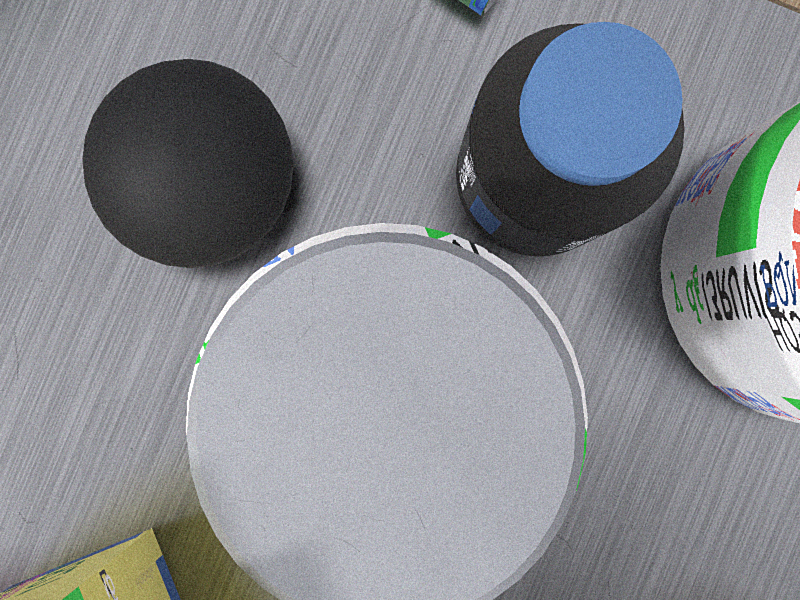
[INFO] point x=747, y=332/point x=346, y=457 closer to camera: point x=346, y=457
[INFO] camera range to the bottle at x=570, y=137 (inches): 9.6
[INFO] more distant: the jar at x=386, y=420 or the ball at x=187, y=163: ball
[INFO] point x=445, y=262 depth estimate (inches): 9.0
[INFO] camera-to-point x=602, y=337 distance (inches): 14.1
